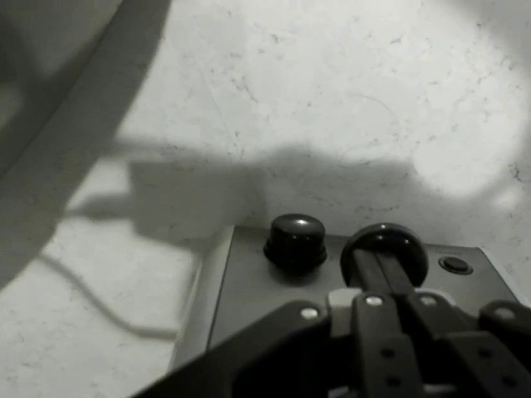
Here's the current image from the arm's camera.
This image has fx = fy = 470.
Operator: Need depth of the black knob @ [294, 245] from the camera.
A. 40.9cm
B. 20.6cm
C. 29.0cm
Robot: B. 20.6cm
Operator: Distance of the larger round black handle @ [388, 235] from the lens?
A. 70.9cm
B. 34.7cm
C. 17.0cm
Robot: C. 17.0cm
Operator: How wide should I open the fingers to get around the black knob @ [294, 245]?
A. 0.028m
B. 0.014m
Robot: A. 0.028m
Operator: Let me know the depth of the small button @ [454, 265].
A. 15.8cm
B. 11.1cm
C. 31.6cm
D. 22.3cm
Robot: D. 22.3cm
